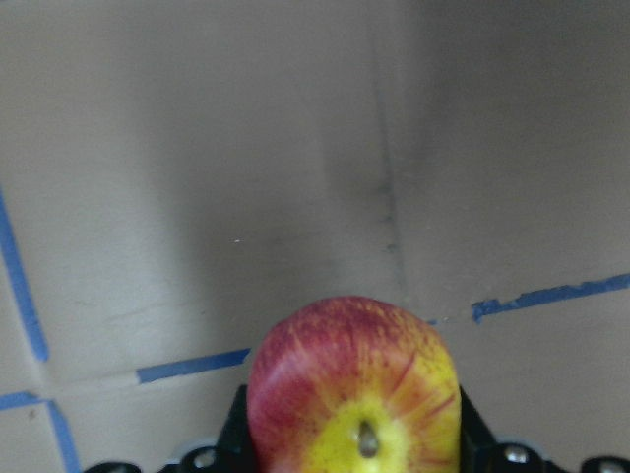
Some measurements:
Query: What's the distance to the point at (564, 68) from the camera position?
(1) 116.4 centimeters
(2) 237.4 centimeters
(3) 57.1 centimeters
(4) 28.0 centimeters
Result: (4)
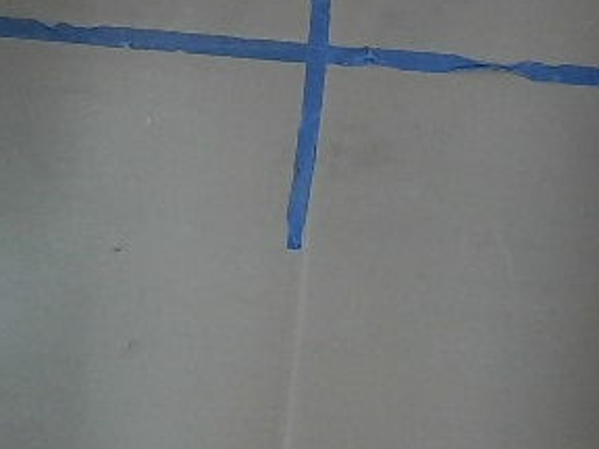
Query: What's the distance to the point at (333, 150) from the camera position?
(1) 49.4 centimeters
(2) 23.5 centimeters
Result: (1)
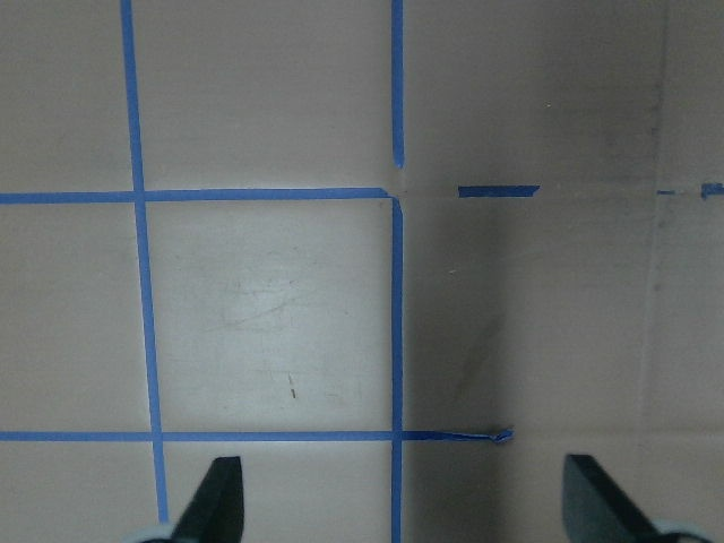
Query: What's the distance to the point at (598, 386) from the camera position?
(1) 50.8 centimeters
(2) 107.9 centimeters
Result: (1)
